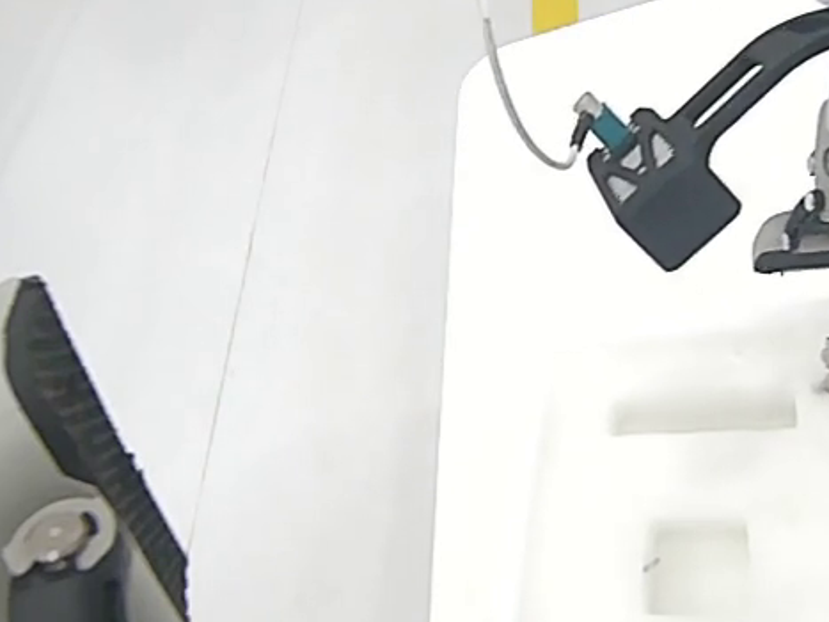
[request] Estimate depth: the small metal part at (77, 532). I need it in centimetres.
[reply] 8.6 cm.
